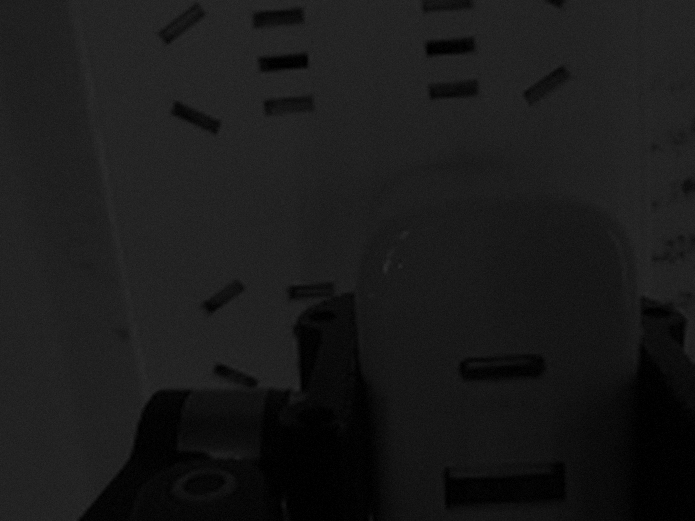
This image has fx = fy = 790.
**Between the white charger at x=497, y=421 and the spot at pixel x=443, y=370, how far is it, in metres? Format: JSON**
{"answer_m": 0.008}

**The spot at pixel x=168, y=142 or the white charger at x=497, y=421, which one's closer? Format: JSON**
{"answer": "white charger at x=497, y=421"}

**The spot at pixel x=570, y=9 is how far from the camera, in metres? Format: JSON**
{"answer_m": 0.118}

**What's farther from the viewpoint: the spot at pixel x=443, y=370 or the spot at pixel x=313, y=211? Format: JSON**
{"answer": "spot at pixel x=313, y=211"}

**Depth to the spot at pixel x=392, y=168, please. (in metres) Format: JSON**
{"answer_m": 0.124}

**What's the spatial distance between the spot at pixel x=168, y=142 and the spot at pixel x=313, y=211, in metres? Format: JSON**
{"answer_m": 0.025}

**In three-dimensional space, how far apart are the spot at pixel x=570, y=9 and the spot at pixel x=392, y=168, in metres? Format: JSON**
{"answer_m": 0.036}

